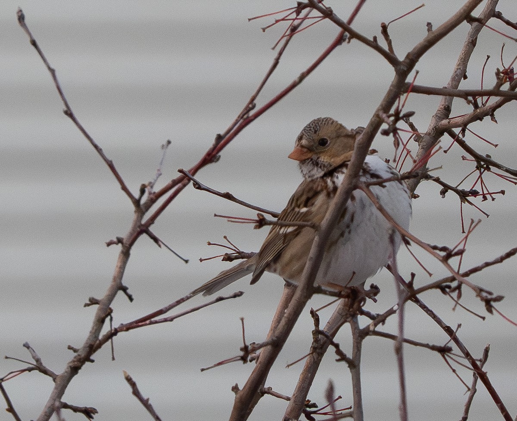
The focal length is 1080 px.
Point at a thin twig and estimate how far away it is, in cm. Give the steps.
Position in the image: (70, 113)
Opposite edges: (16, 12), (136, 206)
Apparent size = √((136 - 16)² + (206 - 12)²) = 228 px
Physical size ≈ 10.0 cm
Depth = focal length · physical size / apparent size = 1080 · 10.0 / 228 = 47.4 cm
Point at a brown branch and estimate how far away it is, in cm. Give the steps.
Position in the image: (226, 140)
Opposite edges: (127, 239), (362, 0)
Apparent size = √((362 - 127)² + (239 - 0)²) = 335 px
Physical size ≈ 14.7 cm
Depth = focal length · physical size / apparent size = 1080 · 14.7 / 335 = 47.4 cm
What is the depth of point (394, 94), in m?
0.430
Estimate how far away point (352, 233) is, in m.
0.632
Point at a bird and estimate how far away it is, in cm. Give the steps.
Position in the image: (310, 208)
Opposite edges: (211, 294), (380, 159)
Apparent size = √((380 - 211)² + (294 - 159)²) = 216 px
Physical size ≈ 13.3 cm
Depth = focal length · physical size / apparent size = 1080 · 13.3 / 216 = 66.5 cm
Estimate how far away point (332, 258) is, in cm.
64.2
